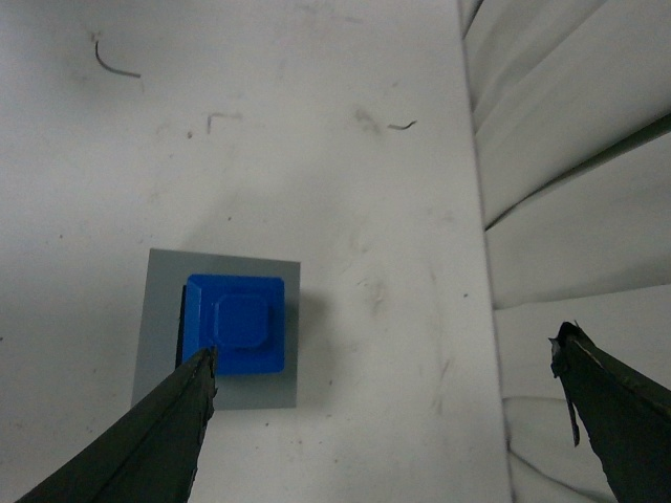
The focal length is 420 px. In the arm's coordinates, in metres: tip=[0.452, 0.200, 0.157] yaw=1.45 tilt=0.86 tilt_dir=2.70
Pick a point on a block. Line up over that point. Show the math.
Block: at (236, 325)
Spot straight below the gripper: (273, 361)
Offset right in the image ≈ -0.020 m
Offset up in the image ≈ 0.014 m
Image right, in the arm's axes = (cos(yaw), sin(yaw)) = (cos(1.45), sin(1.45)) = (0.121, 0.993)
Image up, in the arm's axes = (-sin(yaw), cos(yaw)) = (-0.993, 0.121)
Move = offset right × image right + offset up × image up = -0.020 × (0.121, 0.993) + 0.014 × (-0.993, 0.121) = (-0.016, -0.018) m
Goal = tip + move = (0.452, 0.200) + (-0.016, -0.018) = (0.436, 0.182) m
Length of the move = √((-0.016)² + (-0.018)²) = 0.024 m
Already lined up (within 0.02 m)? 0.024 ≥ 0.02, so no
